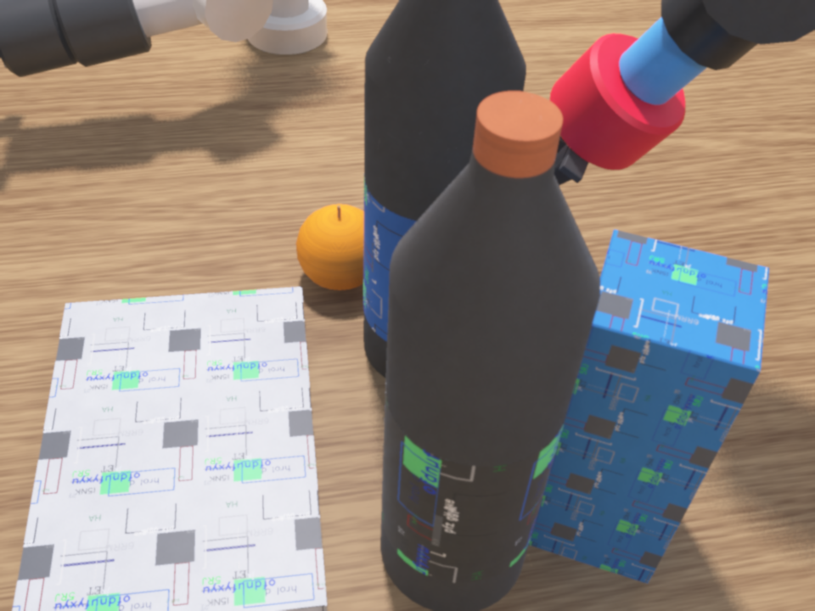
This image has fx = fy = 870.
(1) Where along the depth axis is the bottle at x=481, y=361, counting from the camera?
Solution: 13 inches
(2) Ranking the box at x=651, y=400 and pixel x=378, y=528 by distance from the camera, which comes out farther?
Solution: Pixel x=378, y=528
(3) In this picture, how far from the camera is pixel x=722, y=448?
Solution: 23 inches
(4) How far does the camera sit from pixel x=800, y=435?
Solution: 24 inches
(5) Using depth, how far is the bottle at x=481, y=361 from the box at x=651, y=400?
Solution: 4 inches
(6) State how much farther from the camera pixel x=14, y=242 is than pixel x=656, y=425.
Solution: 11 inches
